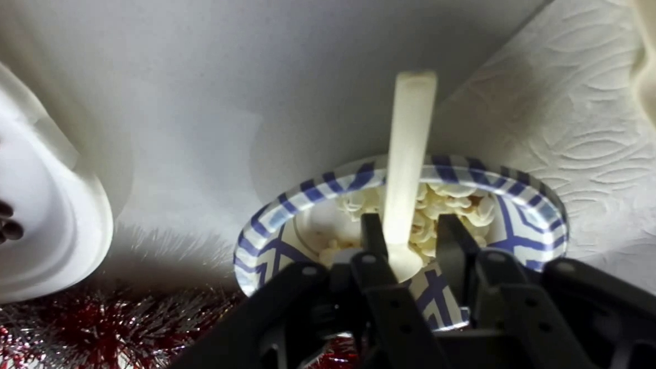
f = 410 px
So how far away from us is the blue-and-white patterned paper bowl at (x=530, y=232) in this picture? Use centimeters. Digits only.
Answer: 17.2
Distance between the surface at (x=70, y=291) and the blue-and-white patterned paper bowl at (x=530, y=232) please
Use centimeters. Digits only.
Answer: 25.2
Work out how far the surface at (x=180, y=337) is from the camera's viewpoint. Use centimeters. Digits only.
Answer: 24.7
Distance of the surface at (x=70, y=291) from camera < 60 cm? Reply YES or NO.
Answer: YES
